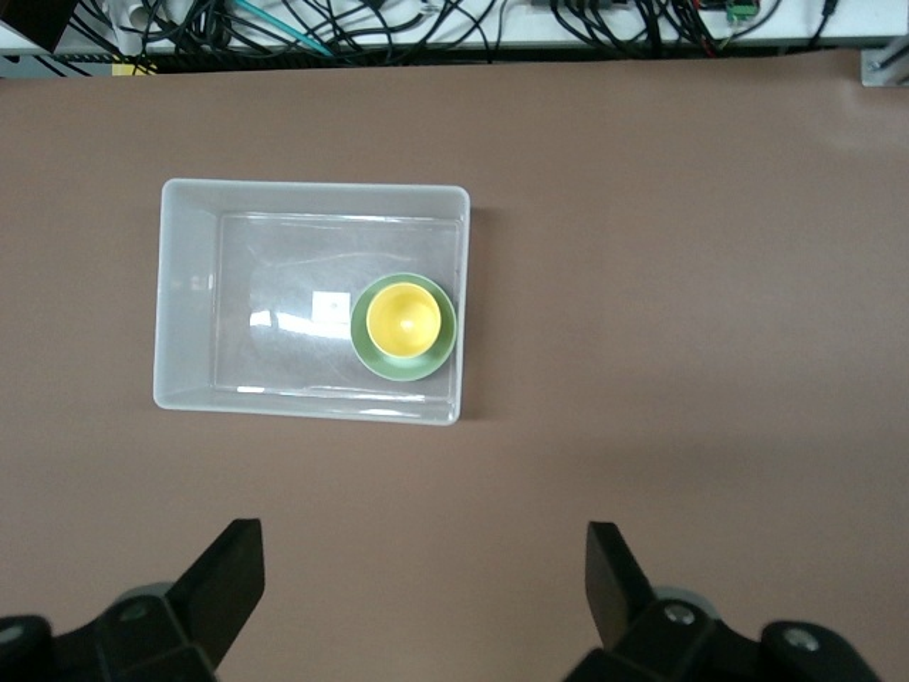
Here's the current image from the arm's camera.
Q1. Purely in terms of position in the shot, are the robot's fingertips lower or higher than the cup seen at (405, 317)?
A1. lower

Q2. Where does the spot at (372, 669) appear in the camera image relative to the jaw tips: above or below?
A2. below

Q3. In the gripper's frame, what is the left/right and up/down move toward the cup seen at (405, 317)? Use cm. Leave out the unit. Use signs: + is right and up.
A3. [-4.7, 5.6]

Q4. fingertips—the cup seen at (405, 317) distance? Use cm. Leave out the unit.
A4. 43.2

